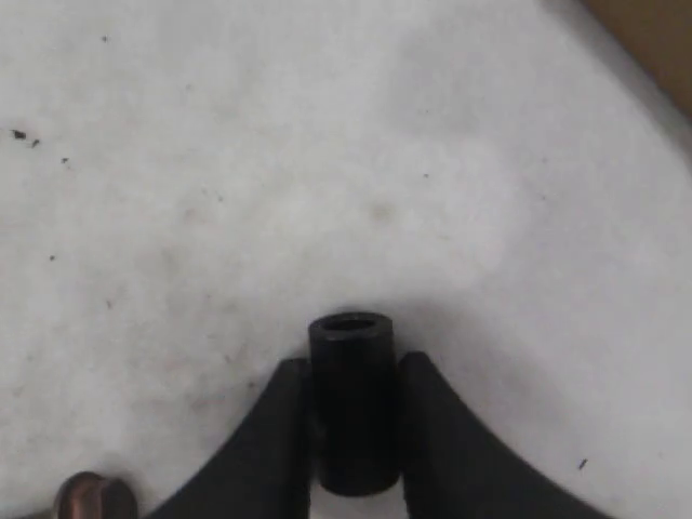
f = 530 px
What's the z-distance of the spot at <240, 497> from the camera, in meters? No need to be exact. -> 0.07 m, roughly.
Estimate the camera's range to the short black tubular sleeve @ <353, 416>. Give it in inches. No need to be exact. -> 4 in or so.
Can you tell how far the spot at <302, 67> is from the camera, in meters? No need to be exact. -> The camera is 0.11 m from the spot at <302, 67>.
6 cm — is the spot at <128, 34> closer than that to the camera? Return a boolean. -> false
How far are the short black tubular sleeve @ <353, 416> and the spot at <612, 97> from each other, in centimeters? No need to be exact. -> Just about 9 cm.
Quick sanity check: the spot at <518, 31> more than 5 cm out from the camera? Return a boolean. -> true
